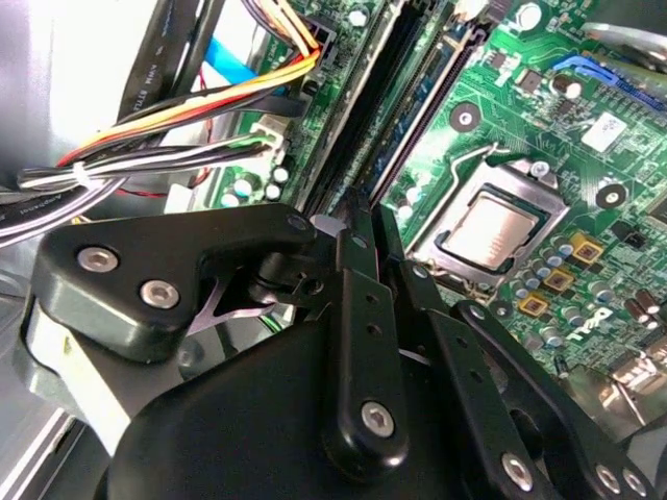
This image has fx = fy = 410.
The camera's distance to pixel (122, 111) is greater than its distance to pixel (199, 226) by 3 centimeters.
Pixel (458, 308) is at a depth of 12 centimeters.
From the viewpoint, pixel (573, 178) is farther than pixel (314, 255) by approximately 5 centimeters.
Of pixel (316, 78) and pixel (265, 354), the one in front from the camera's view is pixel (265, 354).
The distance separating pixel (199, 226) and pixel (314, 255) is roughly 4 centimeters.
